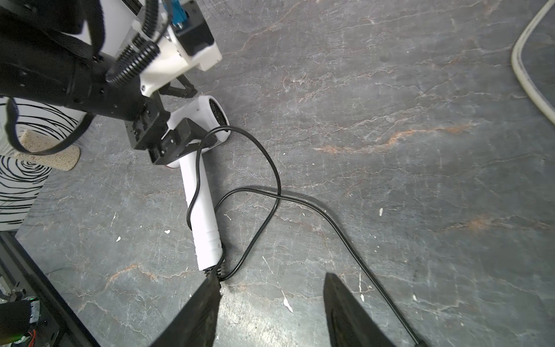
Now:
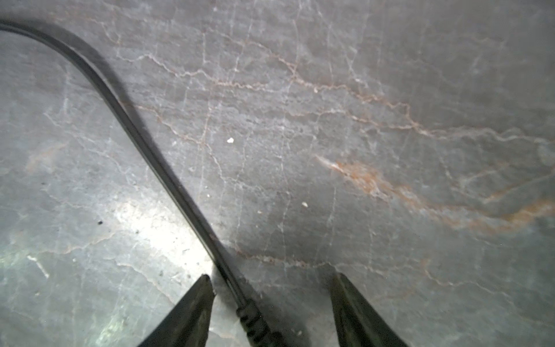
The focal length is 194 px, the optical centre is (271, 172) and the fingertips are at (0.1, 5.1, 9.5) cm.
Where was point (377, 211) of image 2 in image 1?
[338, 157]
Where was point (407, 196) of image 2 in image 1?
[347, 149]
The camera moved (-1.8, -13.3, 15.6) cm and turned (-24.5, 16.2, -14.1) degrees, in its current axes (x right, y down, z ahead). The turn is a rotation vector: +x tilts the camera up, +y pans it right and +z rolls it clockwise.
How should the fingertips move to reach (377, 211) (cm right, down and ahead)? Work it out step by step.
Match in image 1: (338, 157)
Lens distortion: small
Without the rotation = (338, 157) rotated by (24.5, -16.2, 14.1) degrees = (297, 81)
Parallax in y = 81 - 211 = -130 px
Pixels from centre = 81 - 172 = -91 px
Depth = (focal length × move down - pixels from centre × move ahead) / parallax = (194 × (-13.3) - (-91) × 15.6) / (-130) = (-2580.2 - (-1419.6)) / (-130) = -1160.6 / (-130) = 8.9 cm
Right of the camera = (x - centre x) × depth / focal length = (377 - 271) × 8.9 / 194 = 4.9 cm
Down from the camera = (y - centre y) × depth / focal length = (211 - 172) × 8.9 / 194 = 1.8 cm
Offset = (right, down, depth) - fingertips = (4.9, 1.8, 8.9) - (0.1, 5.1, 9.5) = (4.8, -3.3, -0.6) cm
Would closing now pinch that exact spot? no
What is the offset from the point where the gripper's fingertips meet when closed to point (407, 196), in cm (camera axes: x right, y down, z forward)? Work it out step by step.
Match in image 1: (347, 149)
Lens distortion: small
Without the rotation = (347, 149) rotated by (24.5, -16.2, 14.1) degrees = (308, 75)
Parallax in y = 75 - 196 = -121 px
Pixels from centre = 75 - 172 = -97 px
Depth = (focal length × move down - pixels from centre × move ahead) / parallax = (194 × (-13.3) - (-97) × 15.6) / (-121) = (-2580.2 - (-1513.2)) / (-121) = -1067 / (-121) = 8.8 cm
Right of the camera = (x - centre x) × depth / focal length = (407 - 271) × 8.8 / 194 = 6.2 cm
Down from the camera = (y - centre y) × depth / focal length = (196 - 172) × 8.8 / 194 = 1.1 cm
Offset = (right, down, depth) - fingertips = (6.2, 1.1, 8.8) - (0.1, 5.1, 9.5) = (6.1, -4.0, -0.7) cm
Would closing now pinch that exact spot? no
